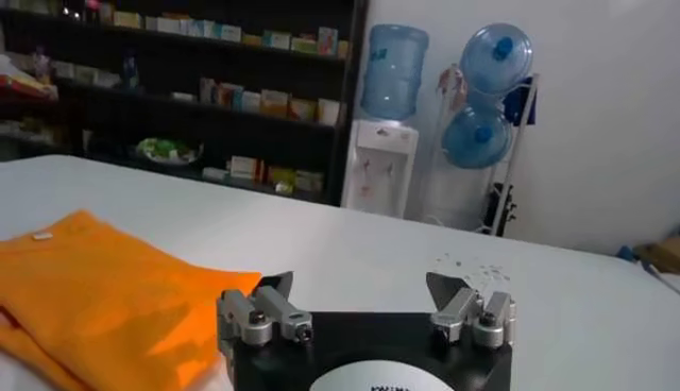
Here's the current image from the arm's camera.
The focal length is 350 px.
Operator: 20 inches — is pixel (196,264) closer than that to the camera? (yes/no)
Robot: yes
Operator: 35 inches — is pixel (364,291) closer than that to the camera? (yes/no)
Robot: yes
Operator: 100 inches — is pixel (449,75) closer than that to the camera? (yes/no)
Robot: yes
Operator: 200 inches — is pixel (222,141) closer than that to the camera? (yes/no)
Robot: yes
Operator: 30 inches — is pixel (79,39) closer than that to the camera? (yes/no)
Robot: no
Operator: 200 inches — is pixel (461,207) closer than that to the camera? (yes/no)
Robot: yes
